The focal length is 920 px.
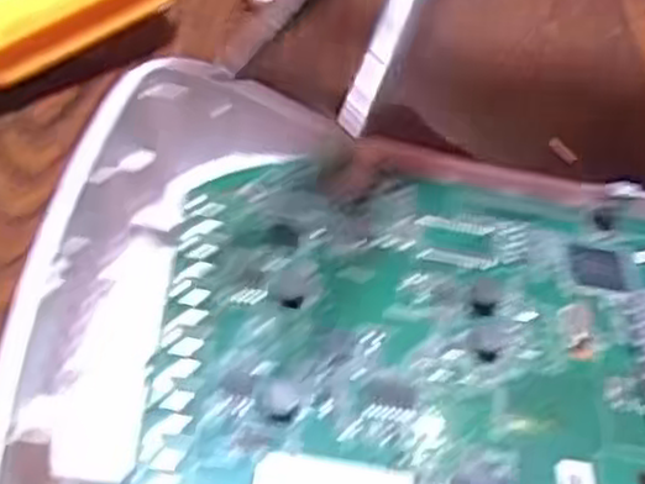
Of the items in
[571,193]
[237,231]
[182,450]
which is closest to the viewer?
[182,450]

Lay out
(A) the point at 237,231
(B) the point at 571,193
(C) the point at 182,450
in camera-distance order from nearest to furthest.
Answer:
(C) the point at 182,450 < (A) the point at 237,231 < (B) the point at 571,193

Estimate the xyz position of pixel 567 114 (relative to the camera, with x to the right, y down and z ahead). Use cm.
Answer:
(6.9, -3.6, 25.8)

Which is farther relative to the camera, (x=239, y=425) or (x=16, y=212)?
(x=16, y=212)

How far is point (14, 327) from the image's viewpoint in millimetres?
133

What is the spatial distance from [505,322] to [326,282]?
37mm

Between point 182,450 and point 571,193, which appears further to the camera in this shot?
point 571,193

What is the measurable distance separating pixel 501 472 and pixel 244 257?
0.063 meters

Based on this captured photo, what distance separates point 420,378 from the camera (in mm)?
171

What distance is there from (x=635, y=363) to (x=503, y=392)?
3.2cm

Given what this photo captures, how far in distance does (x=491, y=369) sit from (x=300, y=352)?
3.7cm

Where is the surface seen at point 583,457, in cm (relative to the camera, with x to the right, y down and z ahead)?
(4.8, 4.0, 16.8)

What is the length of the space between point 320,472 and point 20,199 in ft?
0.424

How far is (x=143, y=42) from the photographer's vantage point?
0.870 feet

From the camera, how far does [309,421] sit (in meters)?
0.159

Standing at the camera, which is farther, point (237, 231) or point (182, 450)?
point (237, 231)

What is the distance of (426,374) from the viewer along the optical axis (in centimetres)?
17.2

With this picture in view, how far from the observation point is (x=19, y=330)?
0.437 feet

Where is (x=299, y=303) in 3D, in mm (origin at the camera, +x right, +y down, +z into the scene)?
(-4, 12, 175)

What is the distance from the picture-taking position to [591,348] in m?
0.184

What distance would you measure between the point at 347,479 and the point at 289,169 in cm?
7.8

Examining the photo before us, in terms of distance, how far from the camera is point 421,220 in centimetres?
19.7

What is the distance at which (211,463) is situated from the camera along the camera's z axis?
150 millimetres
